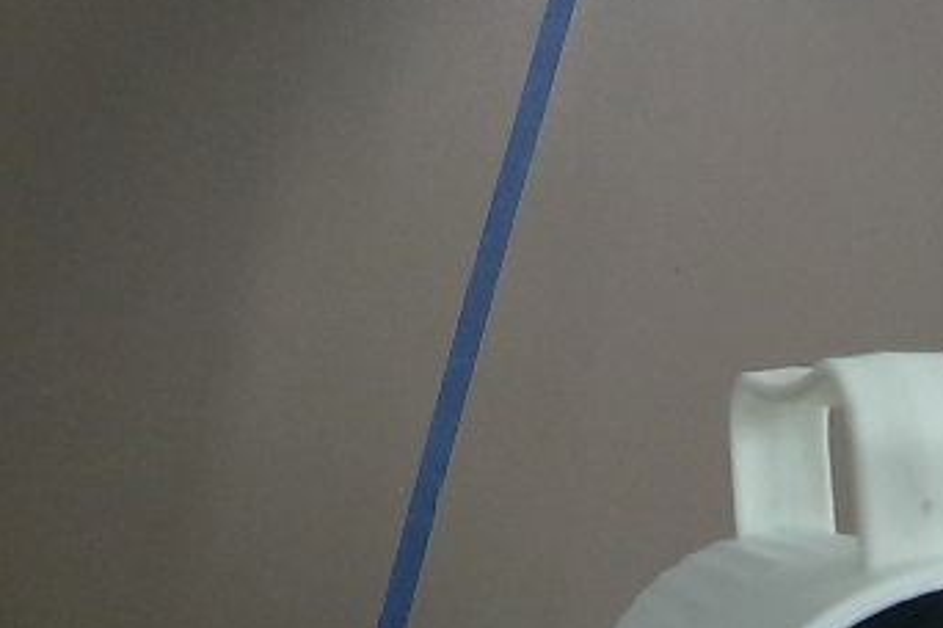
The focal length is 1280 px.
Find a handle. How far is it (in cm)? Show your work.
Position in the image: (914, 406)
Opposite edges: (851, 359), (871, 567)
Size in the image = √((871 − 851)² + (567 − 359)²) = 209 px
Actual size ≈ 2.9 cm
Depth = focal length × actual size / size in the image = 1280 × 2.9 / 209 = 17.8 cm
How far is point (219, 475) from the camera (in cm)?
40.5
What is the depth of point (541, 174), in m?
0.456
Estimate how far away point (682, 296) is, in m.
0.482
